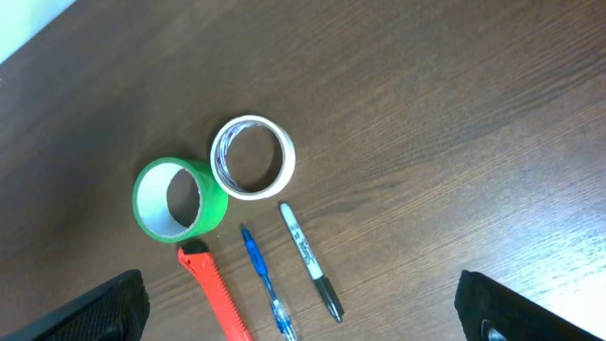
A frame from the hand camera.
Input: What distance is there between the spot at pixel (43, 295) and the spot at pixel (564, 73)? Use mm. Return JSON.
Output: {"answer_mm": 665}
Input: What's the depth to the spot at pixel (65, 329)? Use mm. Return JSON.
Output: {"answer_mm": 64}
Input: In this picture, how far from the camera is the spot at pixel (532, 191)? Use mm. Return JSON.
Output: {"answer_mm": 306}
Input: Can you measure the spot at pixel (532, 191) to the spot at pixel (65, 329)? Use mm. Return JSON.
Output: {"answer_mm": 358}
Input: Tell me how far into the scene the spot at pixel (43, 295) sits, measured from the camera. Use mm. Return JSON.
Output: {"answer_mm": 441}
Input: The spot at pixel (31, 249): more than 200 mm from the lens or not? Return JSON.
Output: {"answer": true}
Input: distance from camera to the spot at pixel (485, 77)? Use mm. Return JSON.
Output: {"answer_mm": 317}
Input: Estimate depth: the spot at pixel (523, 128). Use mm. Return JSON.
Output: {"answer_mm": 309}
